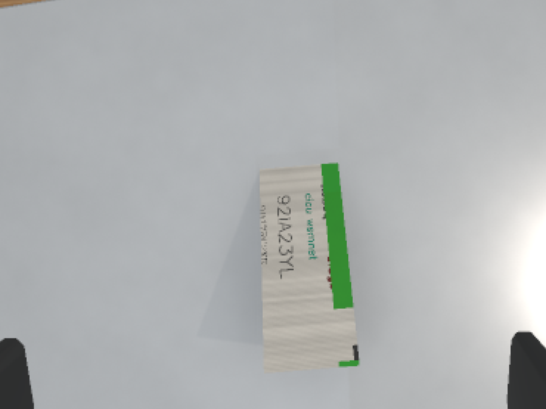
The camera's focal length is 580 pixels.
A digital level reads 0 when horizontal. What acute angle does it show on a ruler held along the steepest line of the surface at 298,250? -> 28 degrees.
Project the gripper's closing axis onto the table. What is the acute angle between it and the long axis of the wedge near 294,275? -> 86 degrees.
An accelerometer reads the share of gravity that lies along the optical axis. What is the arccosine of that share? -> 5 degrees.
